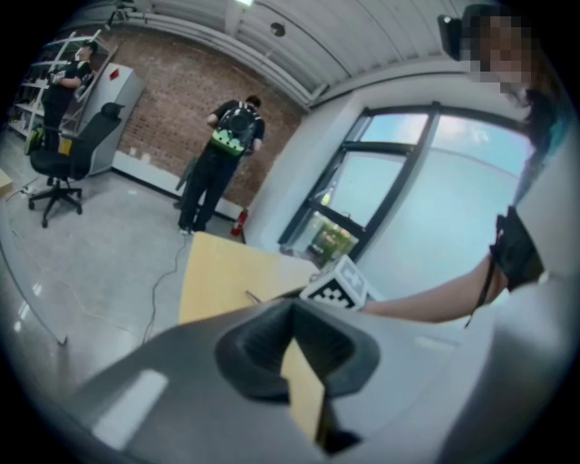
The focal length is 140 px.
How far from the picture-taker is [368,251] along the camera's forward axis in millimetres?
949

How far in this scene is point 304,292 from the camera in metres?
0.20

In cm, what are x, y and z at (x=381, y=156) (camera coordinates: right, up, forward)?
(91.0, 75.5, 112.3)

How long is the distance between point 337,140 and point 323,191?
2.223 ft

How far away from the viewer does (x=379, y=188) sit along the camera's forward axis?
1103 mm

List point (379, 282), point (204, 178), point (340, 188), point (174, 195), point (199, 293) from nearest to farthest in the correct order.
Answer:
1. point (199, 293)
2. point (379, 282)
3. point (204, 178)
4. point (340, 188)
5. point (174, 195)

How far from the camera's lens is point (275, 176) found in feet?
6.78

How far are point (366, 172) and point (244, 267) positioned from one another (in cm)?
144.5

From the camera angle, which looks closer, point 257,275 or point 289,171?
point 257,275

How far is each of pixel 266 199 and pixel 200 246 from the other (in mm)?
1620

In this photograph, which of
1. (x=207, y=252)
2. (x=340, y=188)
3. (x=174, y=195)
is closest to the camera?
(x=207, y=252)

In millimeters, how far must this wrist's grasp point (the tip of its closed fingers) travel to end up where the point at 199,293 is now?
266

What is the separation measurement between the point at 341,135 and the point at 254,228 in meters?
1.69

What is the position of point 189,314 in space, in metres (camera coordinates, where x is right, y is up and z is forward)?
(-0.190, -0.157, 0.198)

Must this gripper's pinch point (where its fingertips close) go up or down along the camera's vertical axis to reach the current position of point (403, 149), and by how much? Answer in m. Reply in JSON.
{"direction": "up", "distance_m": 0.743}

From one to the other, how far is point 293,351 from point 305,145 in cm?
198.2

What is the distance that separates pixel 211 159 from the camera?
3.752 feet

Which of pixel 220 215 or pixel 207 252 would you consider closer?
pixel 207 252

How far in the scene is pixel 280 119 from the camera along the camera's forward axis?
2036 millimetres

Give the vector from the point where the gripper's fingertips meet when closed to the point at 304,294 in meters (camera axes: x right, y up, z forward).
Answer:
(0.013, -0.041, 0.085)

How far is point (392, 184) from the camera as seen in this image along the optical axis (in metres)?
0.88

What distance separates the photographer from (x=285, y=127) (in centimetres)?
213.7

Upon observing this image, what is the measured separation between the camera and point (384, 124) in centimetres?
120.3

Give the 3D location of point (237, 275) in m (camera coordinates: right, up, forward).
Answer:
(-0.158, -0.132, 0.379)

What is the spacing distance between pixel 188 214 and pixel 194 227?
0.22 m

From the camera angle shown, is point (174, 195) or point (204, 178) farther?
point (174, 195)

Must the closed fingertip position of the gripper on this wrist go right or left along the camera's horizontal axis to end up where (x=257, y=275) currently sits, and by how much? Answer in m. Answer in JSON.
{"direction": "left", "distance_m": 0.118}
